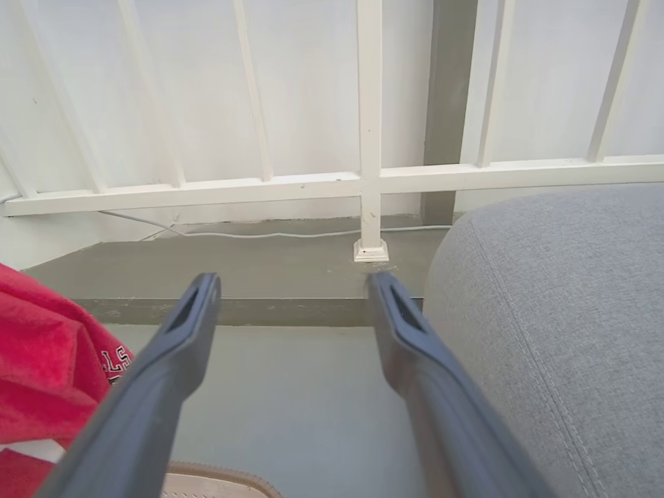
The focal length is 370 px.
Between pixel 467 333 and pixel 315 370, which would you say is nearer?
pixel 467 333

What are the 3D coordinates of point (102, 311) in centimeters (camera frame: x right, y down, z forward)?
(-50.0, 13.8, 74.6)

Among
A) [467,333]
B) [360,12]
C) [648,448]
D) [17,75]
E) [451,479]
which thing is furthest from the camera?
[17,75]

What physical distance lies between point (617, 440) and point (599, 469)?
0.019 meters

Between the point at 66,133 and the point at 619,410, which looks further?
the point at 66,133

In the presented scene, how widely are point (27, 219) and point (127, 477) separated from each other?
1.041m

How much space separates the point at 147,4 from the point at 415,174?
69.3cm

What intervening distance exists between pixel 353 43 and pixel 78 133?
0.605 m

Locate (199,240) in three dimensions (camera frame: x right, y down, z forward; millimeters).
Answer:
(-340, -21, 917)

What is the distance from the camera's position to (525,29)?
778mm

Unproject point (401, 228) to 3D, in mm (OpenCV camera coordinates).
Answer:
(163, -48, 913)

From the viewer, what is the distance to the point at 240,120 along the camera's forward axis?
904 millimetres

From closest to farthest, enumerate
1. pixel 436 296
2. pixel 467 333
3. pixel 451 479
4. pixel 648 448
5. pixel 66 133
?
pixel 451 479 → pixel 648 448 → pixel 467 333 → pixel 436 296 → pixel 66 133

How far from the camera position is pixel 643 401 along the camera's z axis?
222 mm

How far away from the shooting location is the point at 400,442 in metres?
0.541

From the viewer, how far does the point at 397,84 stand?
85.8 cm

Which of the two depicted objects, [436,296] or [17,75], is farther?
[17,75]

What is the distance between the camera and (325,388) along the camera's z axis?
0.620 metres

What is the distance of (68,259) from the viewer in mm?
878

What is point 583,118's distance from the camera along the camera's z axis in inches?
34.02

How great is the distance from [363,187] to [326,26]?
1.227ft

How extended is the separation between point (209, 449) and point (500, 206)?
519 millimetres

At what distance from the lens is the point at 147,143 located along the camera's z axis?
36.47 inches
